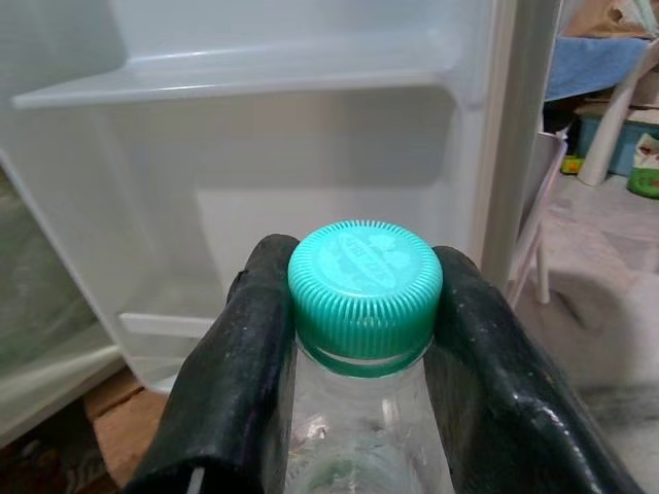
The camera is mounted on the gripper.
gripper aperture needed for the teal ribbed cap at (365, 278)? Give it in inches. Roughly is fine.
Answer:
around 1 inch
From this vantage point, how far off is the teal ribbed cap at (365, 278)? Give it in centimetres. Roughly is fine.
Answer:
around 8 centimetres
